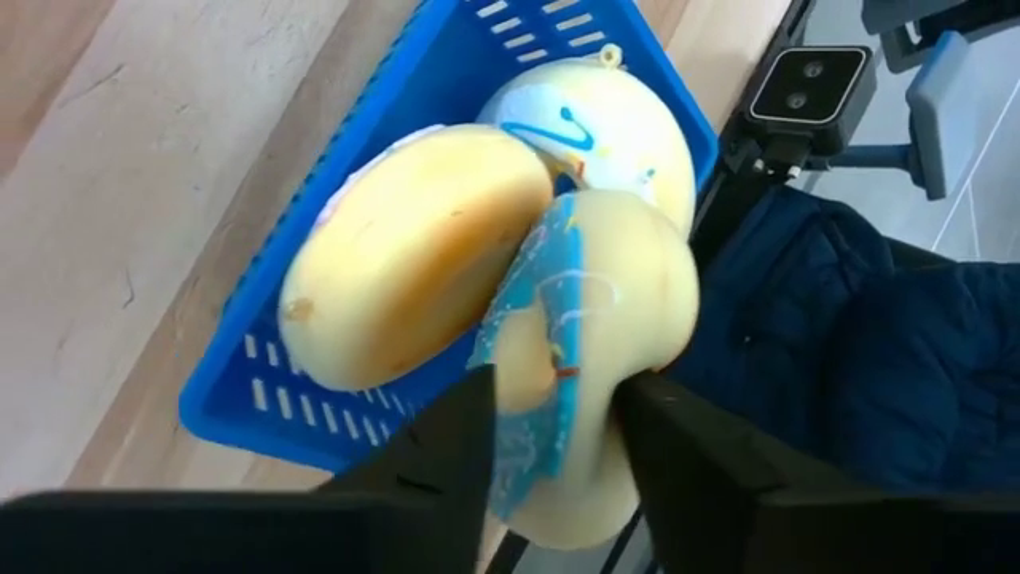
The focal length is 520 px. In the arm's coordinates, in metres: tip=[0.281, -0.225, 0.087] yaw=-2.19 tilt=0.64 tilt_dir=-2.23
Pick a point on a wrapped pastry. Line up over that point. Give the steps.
Wrapped pastry: pixel (598, 345)
Spot straight below the gripper: (380, 266)
Gap right in the picture ≈ -0.004 m
Gap up in the picture ≈ 0.016 m (as if seen from straight overhead; perspective puts the point's pixel below the landing spot)
Picture right, in the arm's axes = (cos(yaw), sin(yaw)) = (cos(-2.19), sin(-2.19)) = (-0.580, -0.814)
Picture up, in the arm's axes = (-sin(yaw), cos(yaw)) = (0.814, -0.580)
Move = gap right * picture right + gap up * picture up = -0.004 * (-0.580, -0.814) + 0.016 * (0.814, -0.580) = (0.015, -0.006) m
Target = tip + move = (0.281, -0.225) + (0.015, -0.006) = (0.296, -0.231) m
Distance to move = sqrt(0.015^2 + (-0.006)^2) = 0.016 m
Lined up already (within 0.02 m)? 0.016 < 0.02, so yes
